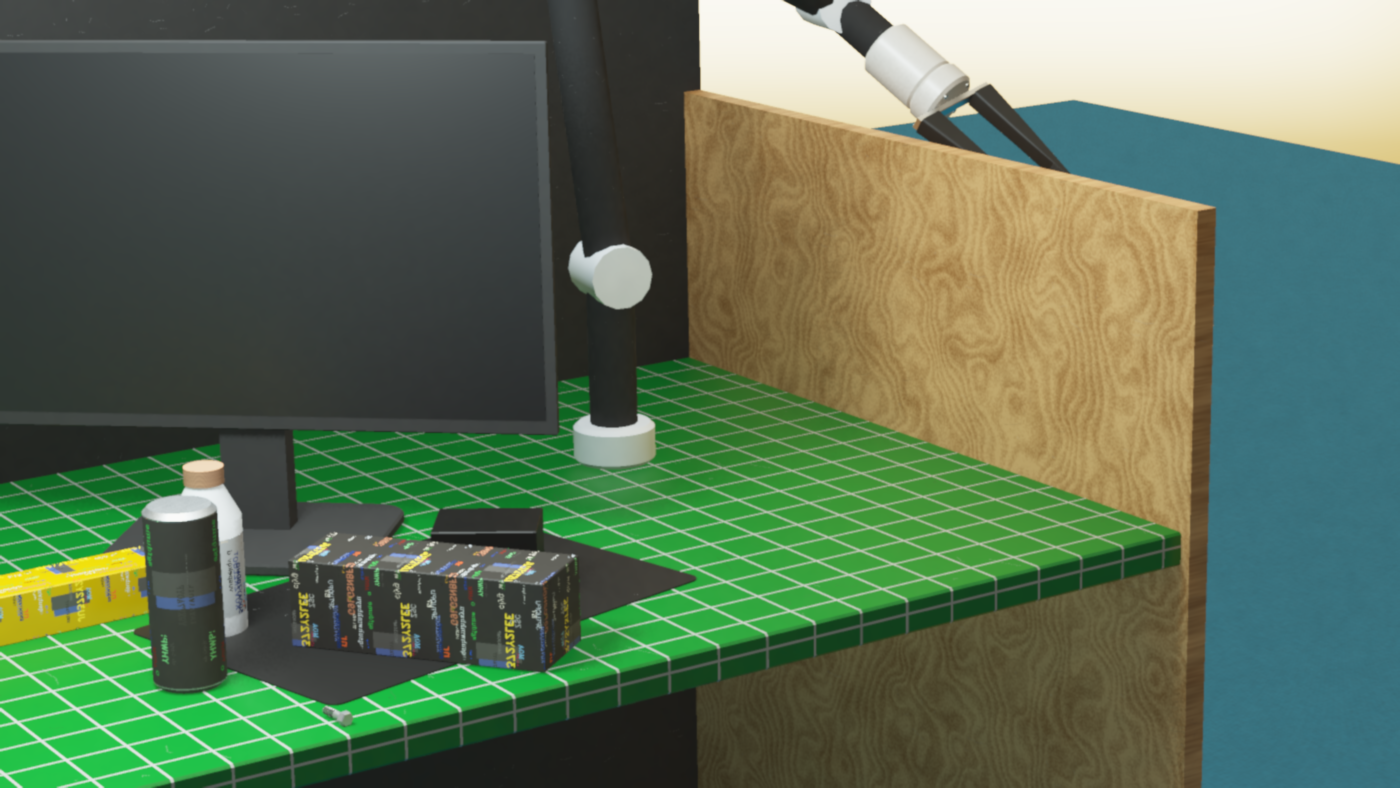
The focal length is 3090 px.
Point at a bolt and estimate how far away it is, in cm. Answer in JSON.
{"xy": [338, 715], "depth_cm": 213.9}
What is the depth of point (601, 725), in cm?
314.2
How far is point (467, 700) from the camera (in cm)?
218.1
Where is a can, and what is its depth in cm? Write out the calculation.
Position in the image: (184, 594)
Edge pixels: (178, 496), (190, 693)
Size in pixels = √((190 - 178)² + (693 - 496)²) = 197 px
Actual size ≈ 14.1 cm
Distance from the camera = focal length × actual size / size in pixels = 3090 × 14.1 / 197 = 221.2 cm
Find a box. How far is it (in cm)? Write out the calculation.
Position in the image: (435, 601)
Edge pixels: (290, 588), (579, 615)
Size in pixels = √((579 - 290)² + (615 - 588)²) = 290 px
Actual size ≈ 21.4 cm
Distance from the camera = focal length × actual size / size in pixels = 3090 × 21.4 / 290 = 228.0 cm
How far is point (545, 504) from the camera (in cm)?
263.1
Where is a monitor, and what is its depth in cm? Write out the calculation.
Position in the image: (277, 251)
Edge pixels: (280, 40), (280, 575)
Size in pixels = 575 - 40 = 535 px
Actual size ≈ 42.1 cm
Distance from the camera = focal length × actual size / size in pixels = 3090 × 42.1 / 535 = 243.2 cm
